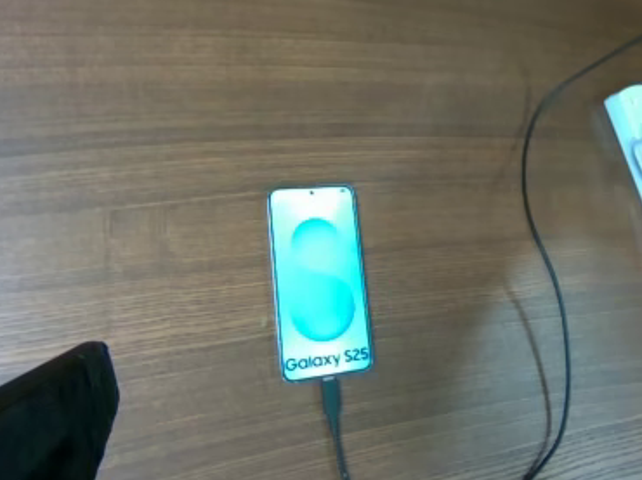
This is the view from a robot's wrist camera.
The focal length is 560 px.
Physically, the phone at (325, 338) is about 14.4 cm in length.
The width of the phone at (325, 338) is 7.0 cm.
